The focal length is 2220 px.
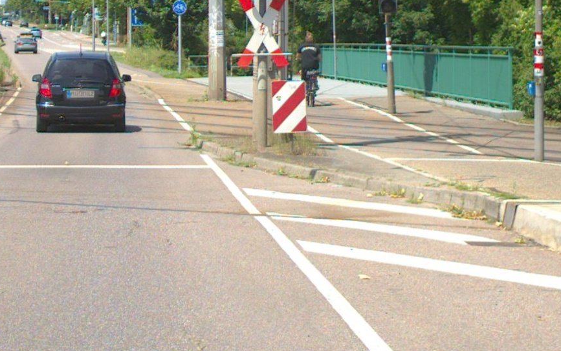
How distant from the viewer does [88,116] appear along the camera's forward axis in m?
42.3

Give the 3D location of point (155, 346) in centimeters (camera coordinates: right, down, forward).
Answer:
(-68, 93, 1215)

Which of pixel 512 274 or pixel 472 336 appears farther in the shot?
pixel 512 274

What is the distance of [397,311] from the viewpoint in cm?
1397

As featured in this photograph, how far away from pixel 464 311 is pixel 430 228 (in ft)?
23.0

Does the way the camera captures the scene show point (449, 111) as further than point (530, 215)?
Yes

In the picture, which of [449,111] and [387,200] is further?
[449,111]

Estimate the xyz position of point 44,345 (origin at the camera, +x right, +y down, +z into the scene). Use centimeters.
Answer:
(-127, 91, 1193)

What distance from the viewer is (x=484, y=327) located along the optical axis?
13.1 meters

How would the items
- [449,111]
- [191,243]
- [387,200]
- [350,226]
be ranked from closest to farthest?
[191,243] → [350,226] → [387,200] → [449,111]

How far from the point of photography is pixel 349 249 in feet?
60.4

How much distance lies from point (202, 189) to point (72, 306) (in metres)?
12.9

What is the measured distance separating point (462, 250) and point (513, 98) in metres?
30.6

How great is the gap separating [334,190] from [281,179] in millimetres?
2143

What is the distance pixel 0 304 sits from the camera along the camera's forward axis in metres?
14.0

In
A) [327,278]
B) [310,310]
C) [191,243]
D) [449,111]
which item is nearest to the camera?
[310,310]

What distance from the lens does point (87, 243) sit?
18715 millimetres

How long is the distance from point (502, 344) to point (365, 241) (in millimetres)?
7012

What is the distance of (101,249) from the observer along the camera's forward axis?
18033mm

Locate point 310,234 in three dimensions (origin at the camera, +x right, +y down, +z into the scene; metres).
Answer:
(0.27, 0.52, 20.09)

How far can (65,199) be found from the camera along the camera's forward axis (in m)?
24.7

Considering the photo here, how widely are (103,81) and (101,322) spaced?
96.0ft

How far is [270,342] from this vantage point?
40.1 ft
